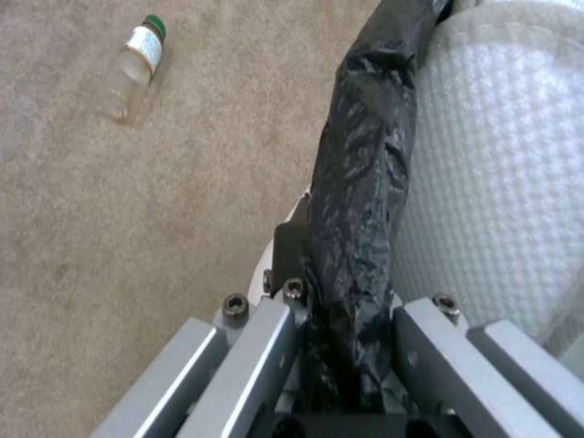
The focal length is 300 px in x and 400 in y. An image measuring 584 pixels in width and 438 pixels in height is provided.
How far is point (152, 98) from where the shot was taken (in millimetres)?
503

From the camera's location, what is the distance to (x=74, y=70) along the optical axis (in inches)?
19.06

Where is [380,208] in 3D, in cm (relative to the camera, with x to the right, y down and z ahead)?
(2.8, -0.3, 9.3)

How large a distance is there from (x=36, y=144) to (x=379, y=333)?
1.716 ft

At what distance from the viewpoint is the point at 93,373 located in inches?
13.30

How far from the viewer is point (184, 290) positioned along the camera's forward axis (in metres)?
0.398

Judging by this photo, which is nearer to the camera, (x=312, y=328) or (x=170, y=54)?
(x=312, y=328)

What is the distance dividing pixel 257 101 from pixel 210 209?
0.653 feet

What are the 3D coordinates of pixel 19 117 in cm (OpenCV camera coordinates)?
(-39.6, -11.1, 43.0)

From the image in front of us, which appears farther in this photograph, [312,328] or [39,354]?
[39,354]

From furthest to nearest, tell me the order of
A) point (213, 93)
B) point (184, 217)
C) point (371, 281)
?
point (213, 93) > point (184, 217) > point (371, 281)

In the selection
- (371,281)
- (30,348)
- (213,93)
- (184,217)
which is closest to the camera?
(371,281)

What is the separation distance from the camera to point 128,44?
18.47 inches

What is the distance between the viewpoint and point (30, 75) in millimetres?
460

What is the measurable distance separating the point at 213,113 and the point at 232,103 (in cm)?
4.1

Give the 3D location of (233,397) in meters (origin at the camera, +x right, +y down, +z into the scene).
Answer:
(-0.012, 0.028, 0.063)

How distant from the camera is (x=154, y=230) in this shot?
1.373 ft

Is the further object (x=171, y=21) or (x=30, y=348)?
(x=171, y=21)

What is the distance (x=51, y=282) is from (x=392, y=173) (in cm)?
42.6

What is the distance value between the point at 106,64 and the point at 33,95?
0.111 meters

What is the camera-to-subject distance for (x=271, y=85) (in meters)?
0.586

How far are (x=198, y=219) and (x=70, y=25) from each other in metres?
0.363

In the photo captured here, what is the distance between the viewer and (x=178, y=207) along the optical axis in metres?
0.441
